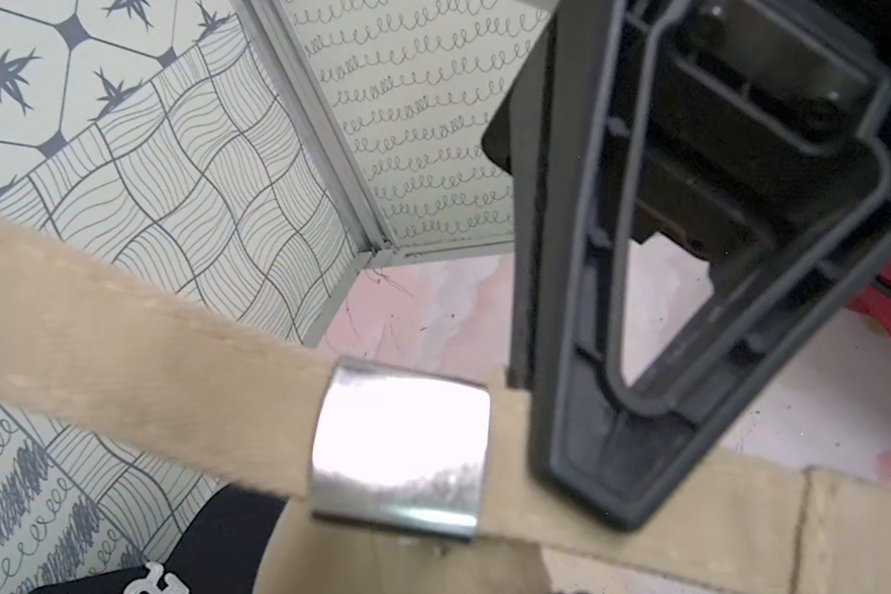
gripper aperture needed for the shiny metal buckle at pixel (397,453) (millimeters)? 21 millimeters
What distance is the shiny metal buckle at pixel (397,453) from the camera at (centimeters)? 8.3 centimeters
